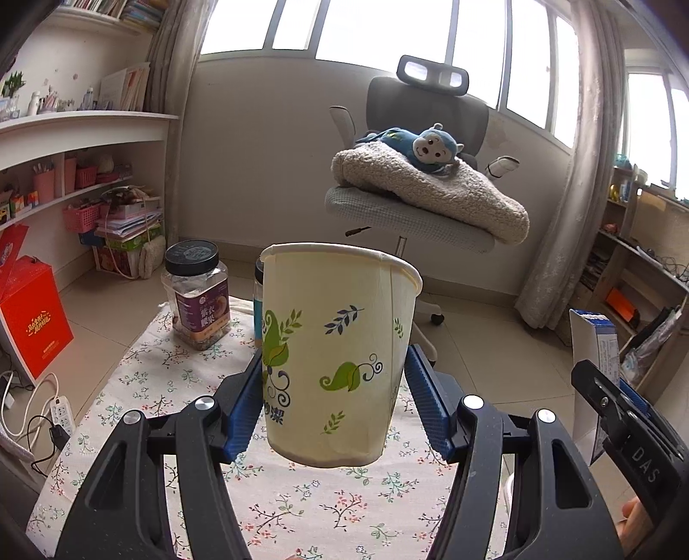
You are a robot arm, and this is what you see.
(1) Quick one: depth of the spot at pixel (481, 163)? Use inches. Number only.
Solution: 42.6
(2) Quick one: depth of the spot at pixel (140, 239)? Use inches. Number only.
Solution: 36.5
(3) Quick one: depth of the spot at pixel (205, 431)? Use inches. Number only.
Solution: 2.5
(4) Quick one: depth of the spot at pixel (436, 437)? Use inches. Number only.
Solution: 2.8
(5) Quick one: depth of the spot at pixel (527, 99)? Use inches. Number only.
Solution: 35.3
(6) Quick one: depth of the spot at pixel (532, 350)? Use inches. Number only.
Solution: 41.3
